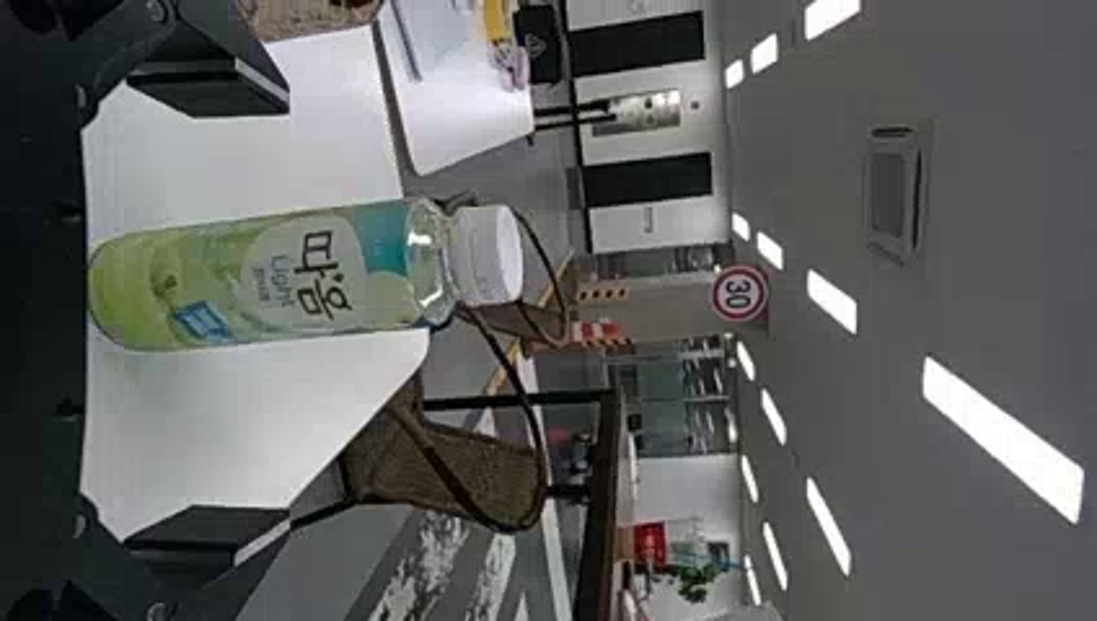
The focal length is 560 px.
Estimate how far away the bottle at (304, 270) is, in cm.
22.7
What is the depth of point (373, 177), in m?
0.524
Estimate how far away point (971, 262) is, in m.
2.926
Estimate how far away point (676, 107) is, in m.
8.970
